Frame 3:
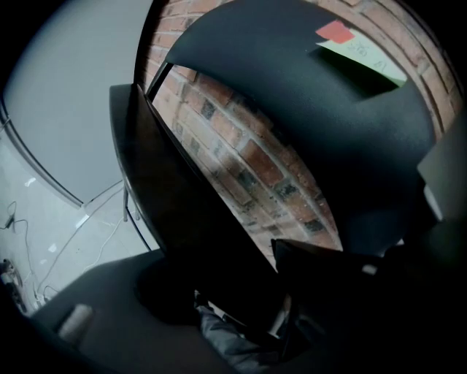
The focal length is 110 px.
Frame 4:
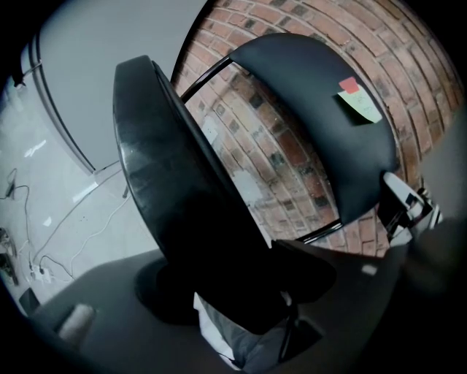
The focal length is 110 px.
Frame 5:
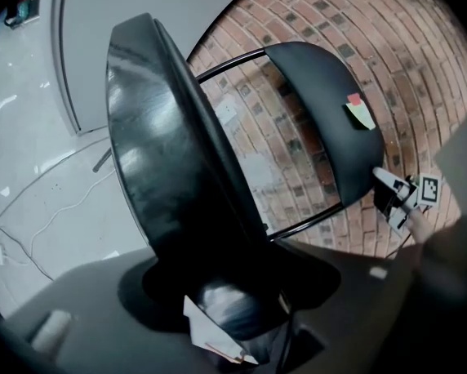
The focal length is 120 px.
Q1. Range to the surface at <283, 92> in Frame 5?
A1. 12.5 inches.

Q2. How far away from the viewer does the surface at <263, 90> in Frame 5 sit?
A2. 13.7 inches.

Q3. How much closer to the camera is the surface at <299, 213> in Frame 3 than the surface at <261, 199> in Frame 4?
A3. 8.8 inches.

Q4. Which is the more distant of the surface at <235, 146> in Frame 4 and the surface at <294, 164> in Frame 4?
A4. The surface at <235, 146> in Frame 4.

